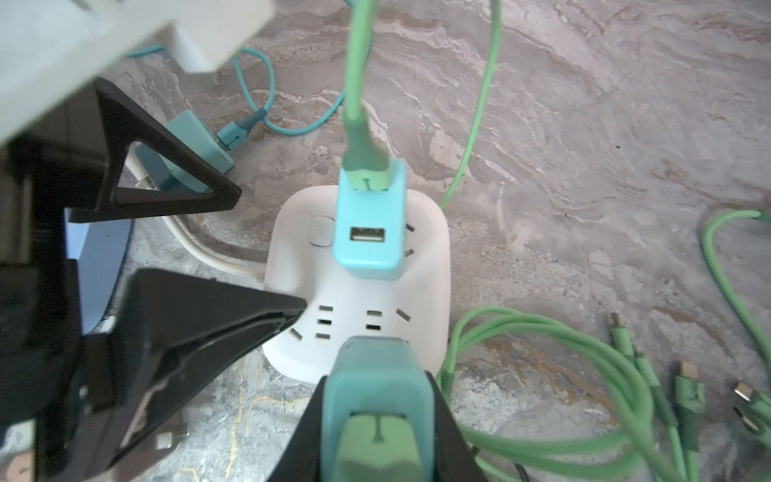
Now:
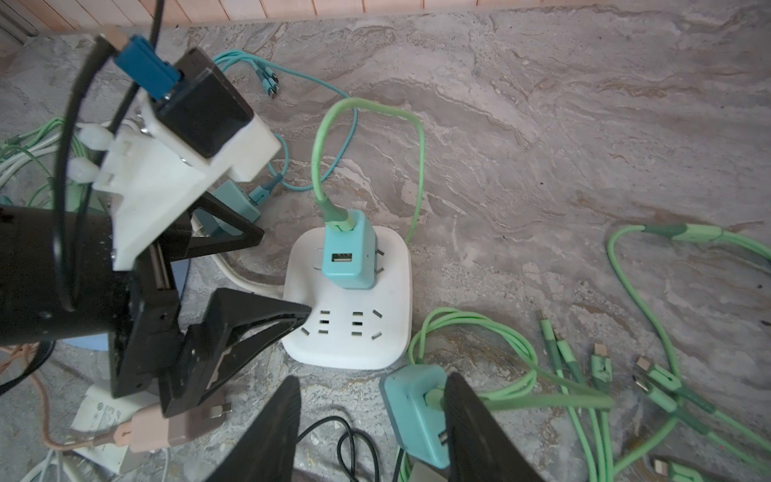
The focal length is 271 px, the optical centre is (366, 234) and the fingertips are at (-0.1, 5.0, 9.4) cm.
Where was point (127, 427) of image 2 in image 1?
[25, 463]
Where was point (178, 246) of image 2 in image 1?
[80, 187]
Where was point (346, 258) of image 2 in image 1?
[375, 235]
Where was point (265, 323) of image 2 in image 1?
[235, 329]
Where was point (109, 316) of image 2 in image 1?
out of view
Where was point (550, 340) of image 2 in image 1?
[628, 357]
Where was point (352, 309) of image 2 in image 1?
[366, 307]
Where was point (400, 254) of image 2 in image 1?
[437, 232]
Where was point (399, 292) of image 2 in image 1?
[435, 285]
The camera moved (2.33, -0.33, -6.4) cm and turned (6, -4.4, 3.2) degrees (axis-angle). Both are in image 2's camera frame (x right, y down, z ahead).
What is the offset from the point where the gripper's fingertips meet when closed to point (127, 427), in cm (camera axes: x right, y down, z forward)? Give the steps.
In image 1: (25, 463)
Lens distortion: small
Corrected for the turn = (25, 463) rotated by (-6, 4.4, -3.2) degrees = (58, 511)
Parallax in y = 511 - 427 = 84 px
Pixels from centre = 511 - 234 = 277 px
Depth = (focal length * move down - pixels from centre * move ahead) / parallax = (271 * (-0.33) - 277 * (-6.4)) / 84 = (-89.43 - (-1772.8)) / 84 = 1683.37 / 84 = 20.0 cm
Right of the camera: about -17.7 cm
Down from the camera: about 13.5 cm
Offset = (right, down, depth) - fingertips = (-17.7, 13.5, 20.0) - (-0.1, 5.0, 9.4) = (-17.6, 8.5, 10.6) cm
If I closed now, would that point be between the fingertips? no
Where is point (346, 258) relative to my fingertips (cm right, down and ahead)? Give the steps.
In image 1: (375, 235)
Lens distortion: small
Corrected for the turn = (375, 235) rotated by (-6, 4.4, -3.2) degrees = (397, 262)
Parallax in x = 397 - 346 = 51 px
Pixels from centre = 397 - 366 = 31 px
Depth = (focal length * move right - pixels from centre * move ahead) / parallax = (271 * 2.33 - 31 * (-6.4)) / 51 = (631.43 - (-198.4)) / 51 = 829.83 / 51 = 16.3 cm
Right of the camera = (x - centre x) * depth / focal length = (346 - 366) * 16.3 / 271 = -1.2 cm
Down from the camera = (y - centre y) * depth / focal length = (258 - 234) * 16.3 / 271 = 1.4 cm
Offset = (right, down, depth) - fingertips = (-1.2, 1.4, 16.3) - (-0.1, 5.0, 9.4) = (-1.1, -3.6, 6.9) cm
If I closed now, would that point be between the fingertips? no
